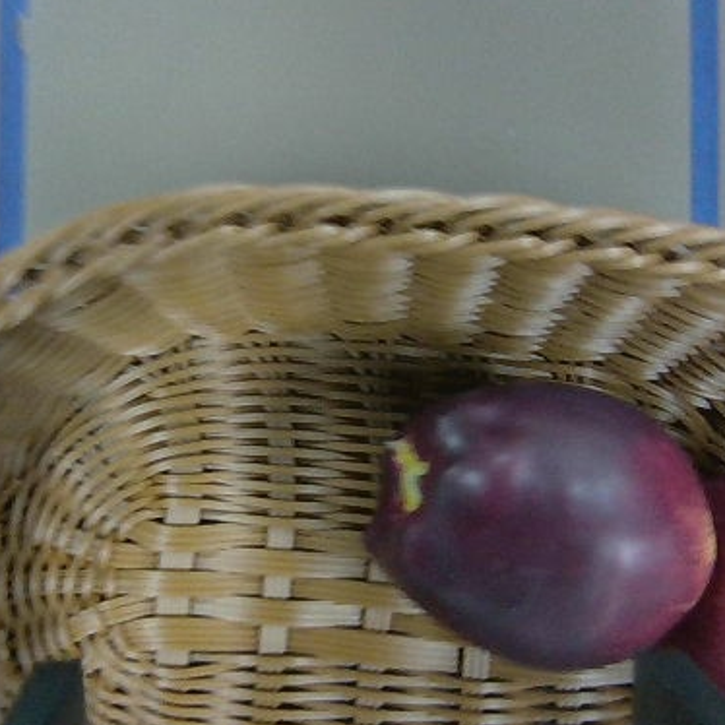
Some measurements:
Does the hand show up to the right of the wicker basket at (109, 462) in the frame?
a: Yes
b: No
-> a
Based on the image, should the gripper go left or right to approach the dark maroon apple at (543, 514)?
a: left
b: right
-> b
